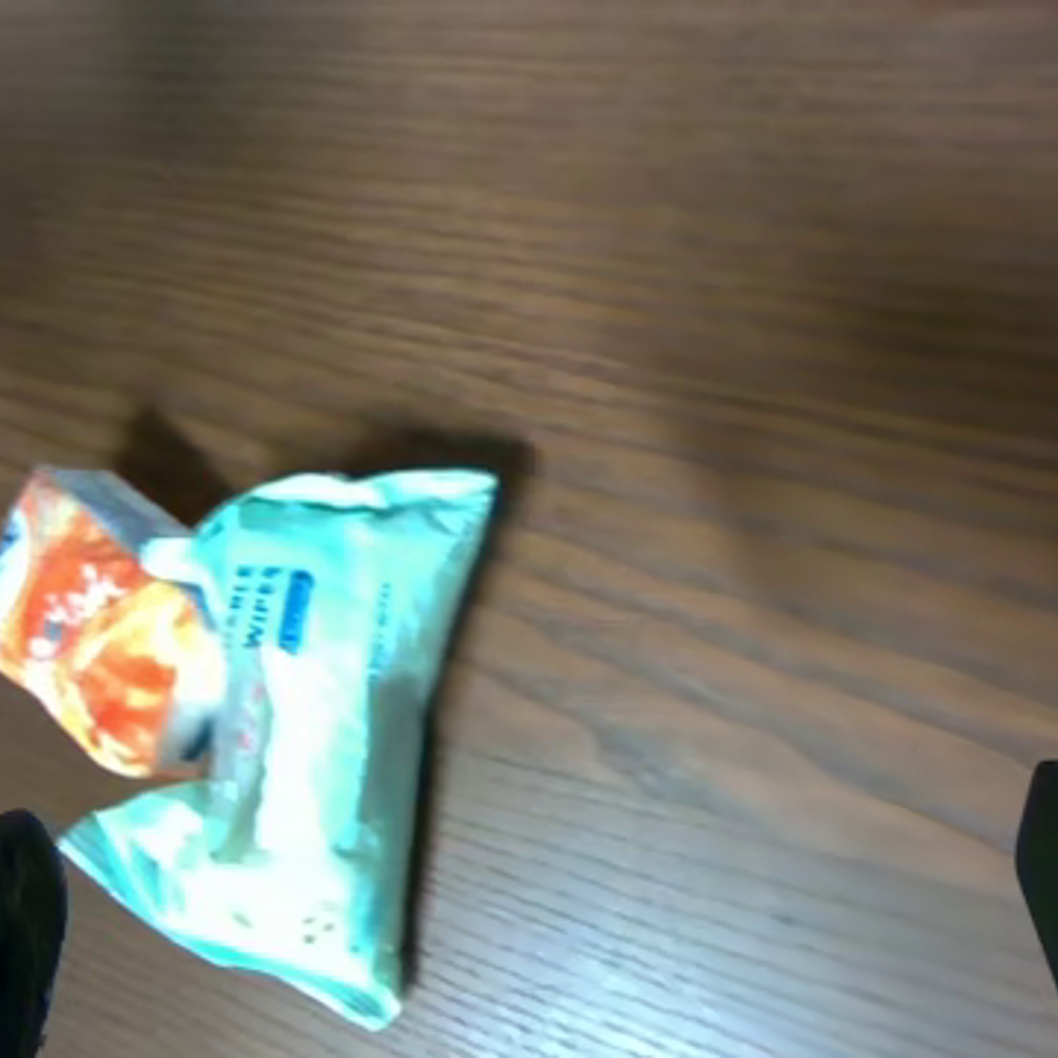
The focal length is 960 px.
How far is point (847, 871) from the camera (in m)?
0.194
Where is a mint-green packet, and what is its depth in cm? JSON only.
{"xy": [257, 856], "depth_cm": 19.8}
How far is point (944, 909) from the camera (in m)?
0.187
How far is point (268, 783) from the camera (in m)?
0.197
